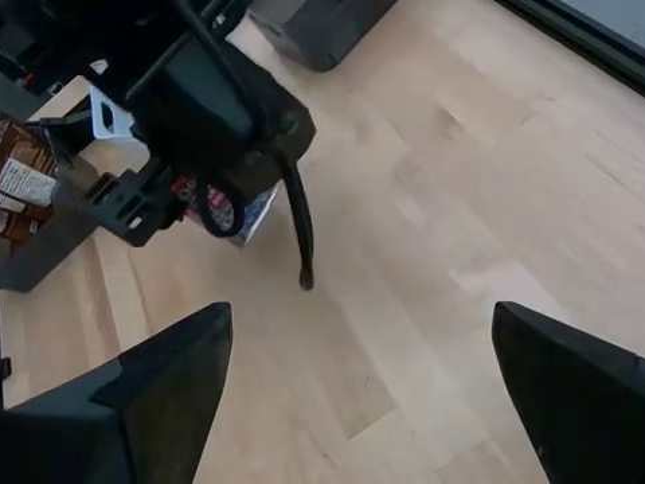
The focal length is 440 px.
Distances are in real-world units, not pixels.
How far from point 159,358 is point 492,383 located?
0.964ft

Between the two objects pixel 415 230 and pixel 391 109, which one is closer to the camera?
pixel 415 230

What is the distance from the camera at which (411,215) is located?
388mm

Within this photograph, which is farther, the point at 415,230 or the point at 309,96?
the point at 309,96

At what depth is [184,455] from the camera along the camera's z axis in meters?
0.08

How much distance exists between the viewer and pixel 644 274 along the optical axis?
297mm

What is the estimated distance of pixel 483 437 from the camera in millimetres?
301

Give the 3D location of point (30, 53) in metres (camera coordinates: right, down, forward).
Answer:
(-1.569, -1.013, 2.290)

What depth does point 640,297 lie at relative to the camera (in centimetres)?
29.3

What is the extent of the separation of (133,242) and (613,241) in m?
0.34

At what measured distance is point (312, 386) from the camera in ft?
1.20

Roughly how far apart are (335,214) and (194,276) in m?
0.17

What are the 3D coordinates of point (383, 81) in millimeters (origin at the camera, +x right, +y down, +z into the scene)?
(65, -171, 460)

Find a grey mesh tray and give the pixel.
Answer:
(320, 27)

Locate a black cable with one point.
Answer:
[297, 221]

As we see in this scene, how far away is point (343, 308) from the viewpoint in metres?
0.38

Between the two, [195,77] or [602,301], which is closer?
[195,77]

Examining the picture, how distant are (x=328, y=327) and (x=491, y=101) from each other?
0.833ft

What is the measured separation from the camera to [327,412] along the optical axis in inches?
13.91
